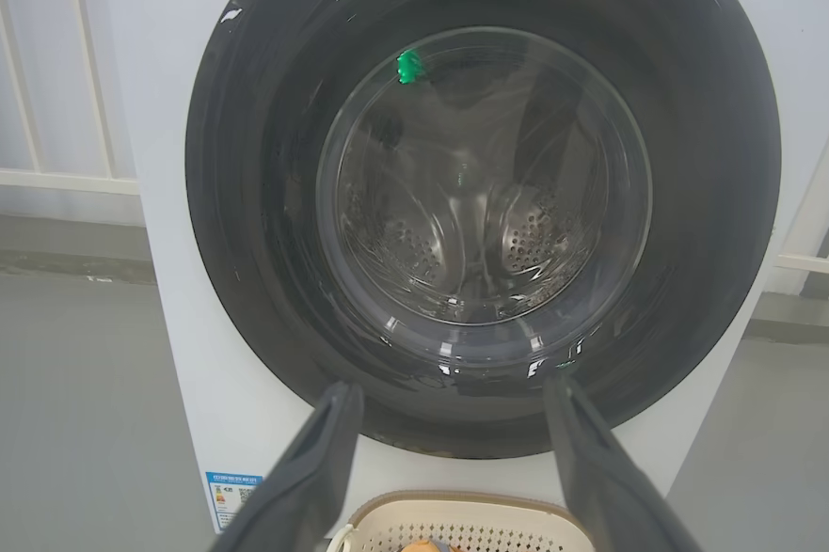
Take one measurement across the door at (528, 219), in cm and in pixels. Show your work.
Actual span ≈ 46.5 cm
Edge pixels: (192, 219), (773, 219)
Apparent span = 773 - 192 = 581 px
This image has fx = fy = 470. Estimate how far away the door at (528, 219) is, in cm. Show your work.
Distance from the camera = focal length * actual span / apparent span = 470 * 46.5 / 581 = 37.6 cm
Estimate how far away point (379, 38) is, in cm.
33.9
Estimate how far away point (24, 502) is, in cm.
61.6
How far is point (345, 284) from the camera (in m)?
0.453
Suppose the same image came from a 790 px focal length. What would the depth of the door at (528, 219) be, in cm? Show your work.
Distance from the camera = focal length * actual span / apparent span = 790 * 46.5 / 581 = 63.2 cm
